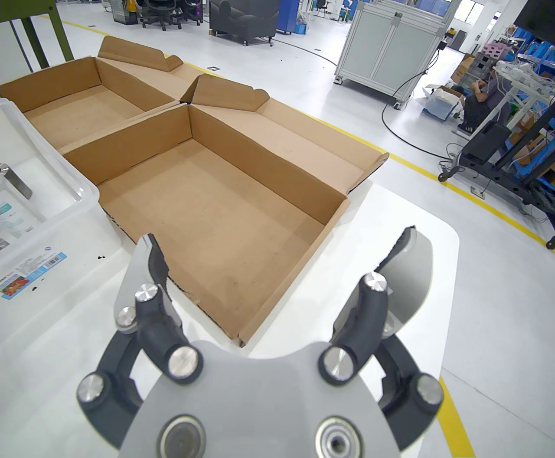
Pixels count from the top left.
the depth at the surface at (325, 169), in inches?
13.4
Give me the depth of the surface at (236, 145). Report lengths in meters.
0.358
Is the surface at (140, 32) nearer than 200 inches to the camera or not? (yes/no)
Yes.
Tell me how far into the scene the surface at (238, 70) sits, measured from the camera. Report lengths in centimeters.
240.0
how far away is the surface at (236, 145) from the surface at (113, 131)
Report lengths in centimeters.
18.3
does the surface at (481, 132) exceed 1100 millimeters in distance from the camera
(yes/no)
Yes.
